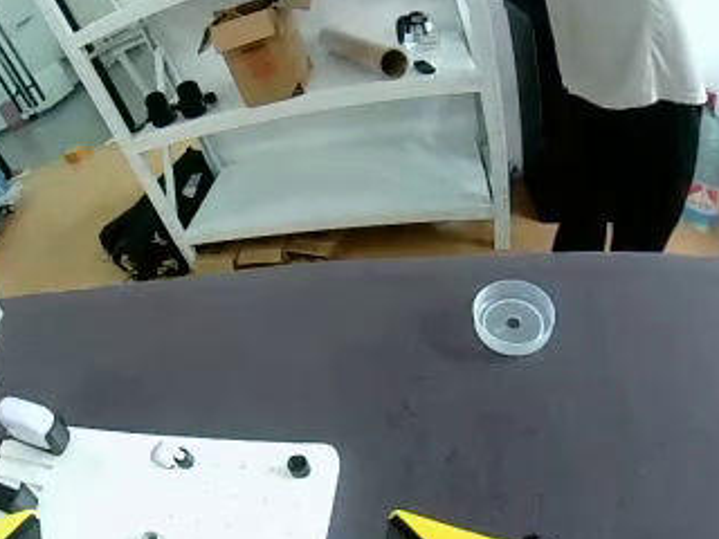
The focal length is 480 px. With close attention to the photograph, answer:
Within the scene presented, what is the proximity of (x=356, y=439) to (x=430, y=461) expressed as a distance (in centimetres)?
5.0

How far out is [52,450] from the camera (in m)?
0.285

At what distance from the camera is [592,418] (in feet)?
0.882

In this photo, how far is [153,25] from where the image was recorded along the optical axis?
151.9 cm

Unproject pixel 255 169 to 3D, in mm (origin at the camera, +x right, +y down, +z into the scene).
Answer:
(-416, -423, 1926)

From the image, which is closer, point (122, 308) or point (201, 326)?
point (201, 326)

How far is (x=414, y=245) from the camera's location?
1598mm

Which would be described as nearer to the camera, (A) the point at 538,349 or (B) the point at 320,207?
(A) the point at 538,349

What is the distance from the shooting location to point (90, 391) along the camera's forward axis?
35.2 centimetres

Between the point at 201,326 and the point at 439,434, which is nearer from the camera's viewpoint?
the point at 439,434

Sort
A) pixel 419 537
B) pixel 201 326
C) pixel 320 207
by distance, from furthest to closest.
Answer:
pixel 320 207 > pixel 201 326 > pixel 419 537

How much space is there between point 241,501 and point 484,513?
145 millimetres

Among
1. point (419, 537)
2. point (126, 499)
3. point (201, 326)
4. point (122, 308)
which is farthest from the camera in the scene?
point (122, 308)

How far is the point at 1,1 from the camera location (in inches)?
93.59

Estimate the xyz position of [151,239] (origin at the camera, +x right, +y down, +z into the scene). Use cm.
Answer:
(-77.9, -13.3, 169.1)

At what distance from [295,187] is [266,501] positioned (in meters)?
1.561

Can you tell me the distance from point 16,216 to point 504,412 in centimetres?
351.7

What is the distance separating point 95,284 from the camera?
181.9 centimetres

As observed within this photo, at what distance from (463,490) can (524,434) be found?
0.175 ft

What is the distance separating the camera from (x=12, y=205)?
2.889 meters

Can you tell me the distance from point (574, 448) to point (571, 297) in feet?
0.417

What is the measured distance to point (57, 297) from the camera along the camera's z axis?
18.81 inches

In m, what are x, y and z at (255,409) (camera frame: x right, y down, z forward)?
(-0.071, 0.098, 0.315)
